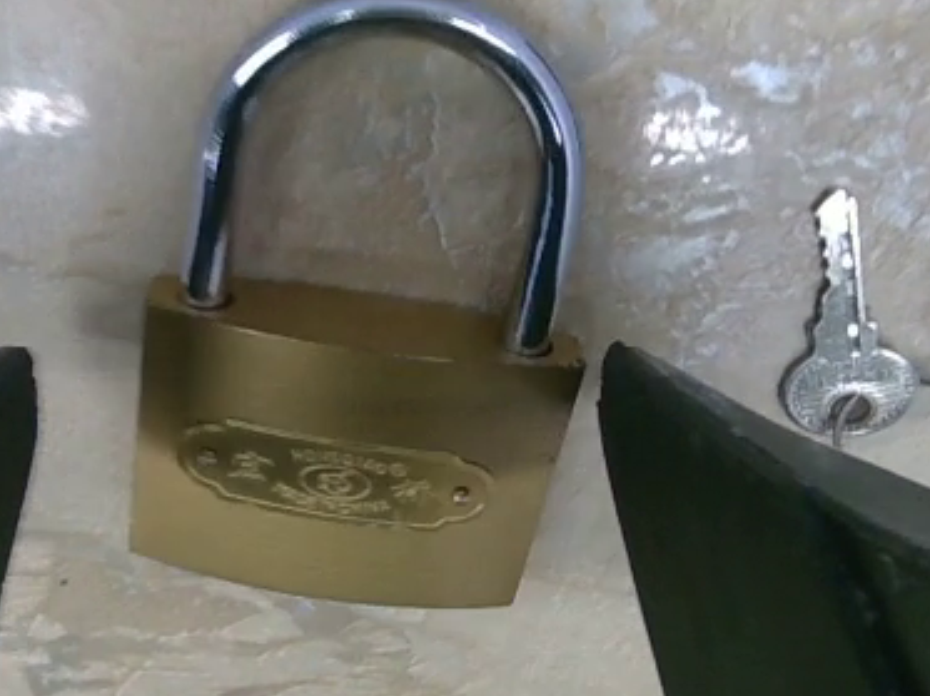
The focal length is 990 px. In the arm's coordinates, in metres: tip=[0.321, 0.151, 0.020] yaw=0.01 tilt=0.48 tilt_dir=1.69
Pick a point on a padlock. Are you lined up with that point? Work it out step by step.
Padlock: at (352, 450)
Spot straight below the gripper: (317, 370)
Offset right in the image ≈ 0.006 m
Offset up in the image ≈ -0.012 m
Image right, in the arm's axes = (cos(yaw), sin(yaw)) = (cos(0.01), sin(0.01)) = (1.000, 0.010)
Image up, in the arm's axes = (-sin(yaw), cos(yaw)) = (-0.010, 1.000)
Move = offset right × image right + offset up × image up = 0.006 × (1.000, 0.010) + (-0.012) × (-0.010, 1.000) = (0.006, -0.012) m
New position = tip + move = (0.321, 0.151) + (0.006, -0.012) = (0.327, 0.139) m
Length of the move = √(0.006² + (-0.012)²) = 0.013 m
Lined up (within 0.02 m)? 0.013 < 0.02, so yes
